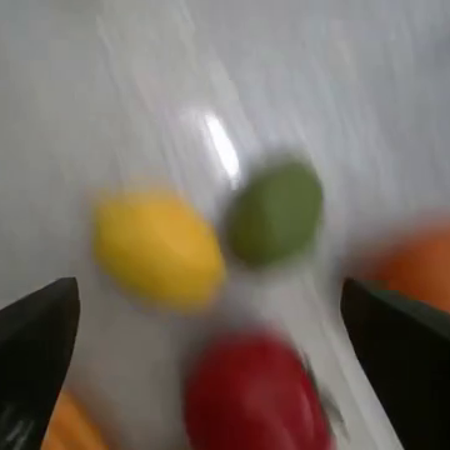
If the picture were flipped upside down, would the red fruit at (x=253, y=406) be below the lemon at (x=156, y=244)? no
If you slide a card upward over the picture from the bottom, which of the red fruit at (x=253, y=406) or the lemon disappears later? the lemon
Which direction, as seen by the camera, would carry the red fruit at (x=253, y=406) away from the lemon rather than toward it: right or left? right
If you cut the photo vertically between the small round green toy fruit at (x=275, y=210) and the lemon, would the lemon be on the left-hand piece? yes
